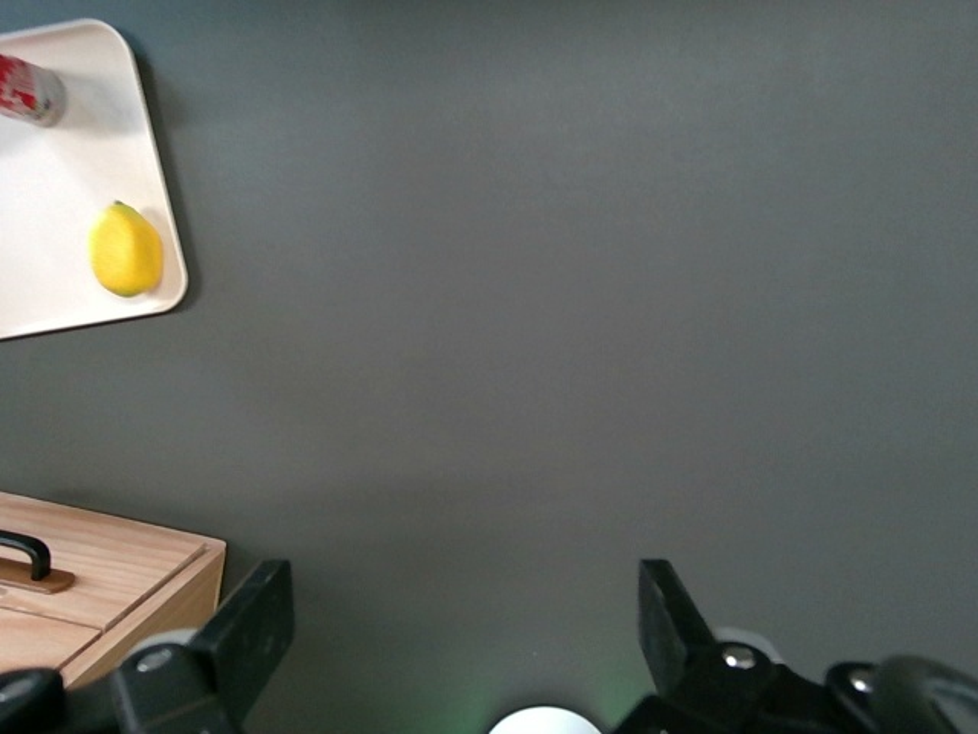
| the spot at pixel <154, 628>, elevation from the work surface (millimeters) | 122 |
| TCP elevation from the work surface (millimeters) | 427 |
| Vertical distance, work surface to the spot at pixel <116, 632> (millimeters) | 158 |
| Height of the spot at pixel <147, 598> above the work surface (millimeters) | 111 |
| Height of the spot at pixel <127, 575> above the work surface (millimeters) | 93 |
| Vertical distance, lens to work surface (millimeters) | 569 |
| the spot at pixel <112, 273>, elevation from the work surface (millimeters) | 43 |
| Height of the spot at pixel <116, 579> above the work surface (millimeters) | 101 |
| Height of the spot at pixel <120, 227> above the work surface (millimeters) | 39 |
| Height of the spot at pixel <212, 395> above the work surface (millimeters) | 0 |
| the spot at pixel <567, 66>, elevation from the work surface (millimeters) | 0 |
